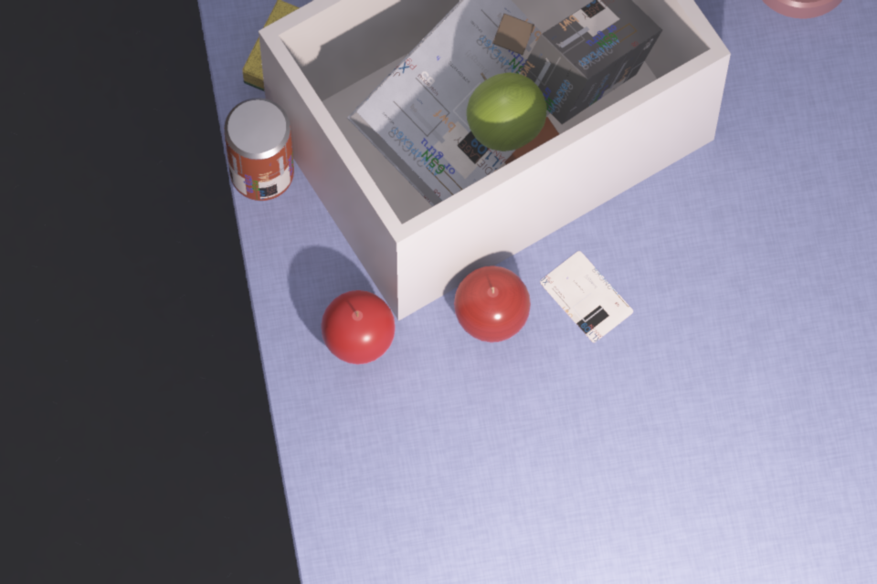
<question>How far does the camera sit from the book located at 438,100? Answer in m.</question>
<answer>around 3.63 m</answer>
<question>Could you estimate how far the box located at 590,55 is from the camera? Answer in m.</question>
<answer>around 3.61 m</answer>
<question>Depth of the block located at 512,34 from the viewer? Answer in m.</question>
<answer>around 3.63 m</answer>
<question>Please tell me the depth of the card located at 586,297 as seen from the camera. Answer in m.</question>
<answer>around 3.72 m</answer>
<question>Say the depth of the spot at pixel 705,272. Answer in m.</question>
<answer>around 3.73 m</answer>
